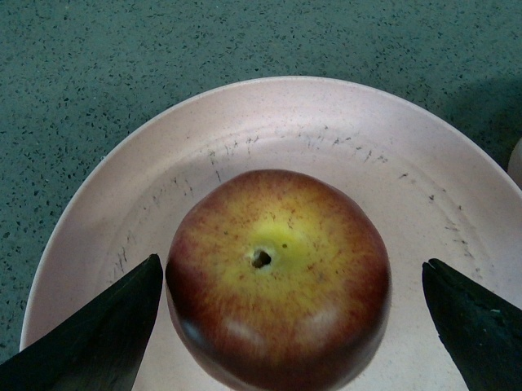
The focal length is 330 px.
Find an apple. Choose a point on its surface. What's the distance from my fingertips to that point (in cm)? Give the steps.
Where the fingertips would meet: at (289, 268), depth ≈ 10.2 cm
Apple: at (277, 274), depth ≈ 8.5 cm
Forward = object depth − fingertip depth = 8.5 − 10.2 = -1.7 cm
Right of the fingertips ≈ -0.4 cm
Down from the fingertips ≈ -0.2 cm
Distance = √(forward² + right² + down²) = √((-1.7)² + (-0.4)² + (-0.2)²) = 1.8 cm
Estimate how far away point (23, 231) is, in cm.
16.3
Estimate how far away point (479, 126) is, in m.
0.194
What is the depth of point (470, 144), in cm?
15.3
